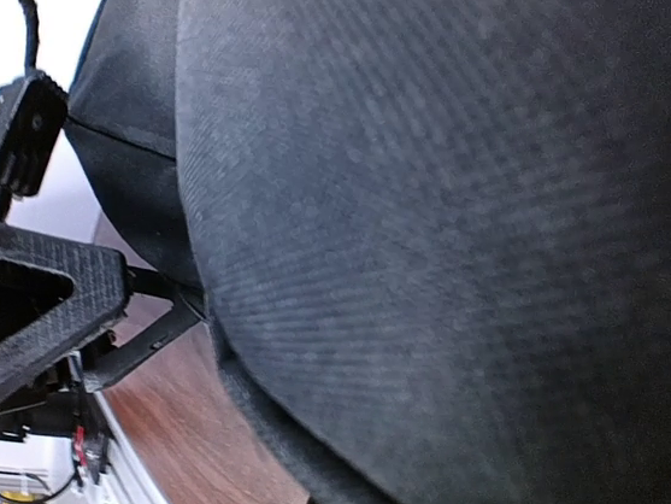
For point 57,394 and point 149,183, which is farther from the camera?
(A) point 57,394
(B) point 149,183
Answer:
A
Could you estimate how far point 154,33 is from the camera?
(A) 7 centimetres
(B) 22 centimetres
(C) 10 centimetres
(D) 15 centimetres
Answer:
D
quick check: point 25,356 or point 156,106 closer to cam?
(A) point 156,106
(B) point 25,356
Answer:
B
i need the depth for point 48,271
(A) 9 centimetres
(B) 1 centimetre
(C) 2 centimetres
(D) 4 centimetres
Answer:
A
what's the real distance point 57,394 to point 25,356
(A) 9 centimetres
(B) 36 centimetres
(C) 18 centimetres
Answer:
B
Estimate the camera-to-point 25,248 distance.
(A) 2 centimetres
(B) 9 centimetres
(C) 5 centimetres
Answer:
B
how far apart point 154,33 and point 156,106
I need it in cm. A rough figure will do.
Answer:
4 centimetres
